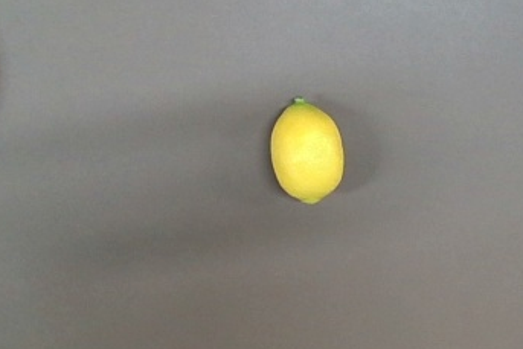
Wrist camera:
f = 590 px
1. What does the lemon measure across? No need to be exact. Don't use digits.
seventy-eight millimetres
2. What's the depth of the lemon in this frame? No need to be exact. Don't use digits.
four hundred ninety-six millimetres
